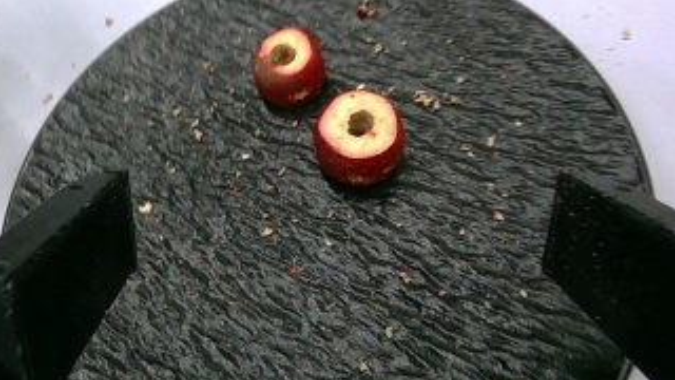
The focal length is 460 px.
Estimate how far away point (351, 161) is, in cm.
14.5
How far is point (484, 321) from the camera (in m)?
0.12
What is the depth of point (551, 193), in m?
0.14
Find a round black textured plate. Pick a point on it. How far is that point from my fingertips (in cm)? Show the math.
Where the fingertips would meet: at (332, 182), depth ≈ 11.2 cm
Round black textured plate: at (391, 300), depth ≈ 13.6 cm
Ahead = object depth - fingertip depth = 13.6 - 11.2 = 2.4 cm
Right of the fingertips ≈ 1.9 cm
Down from the fingertips ≈ 3.7 cm
Straight-line distance = sqrt(ahead^2 + right^2 + down^2) = sqrt(2.4^2 + 1.9^2 + 3.7^2) = 4.8 cm
